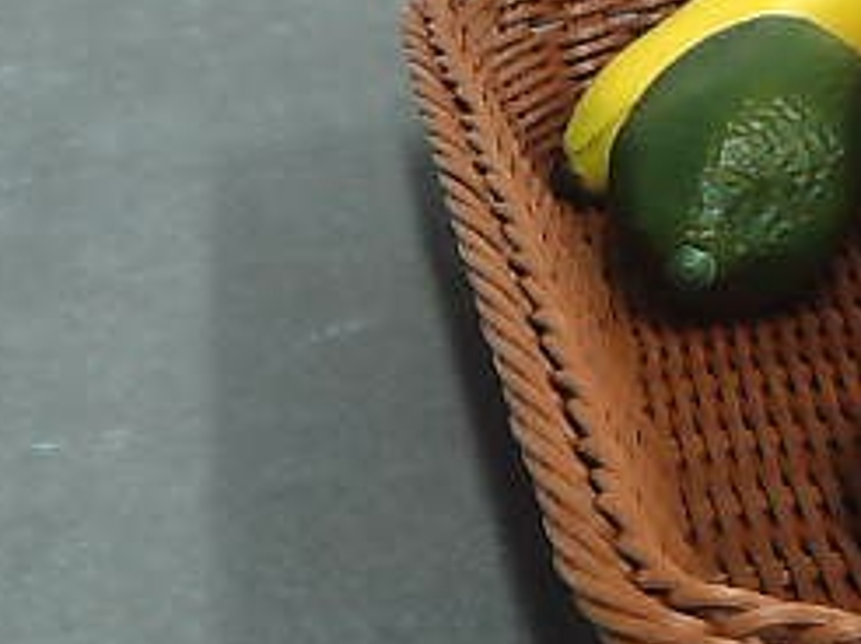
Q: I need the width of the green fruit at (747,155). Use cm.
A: 5.2 centimetres.
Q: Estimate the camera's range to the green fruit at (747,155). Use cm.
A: 33.7 centimetres.
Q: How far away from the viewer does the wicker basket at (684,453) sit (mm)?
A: 327 millimetres.
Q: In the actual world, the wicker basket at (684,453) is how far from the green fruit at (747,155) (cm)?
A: 6.6 centimetres.
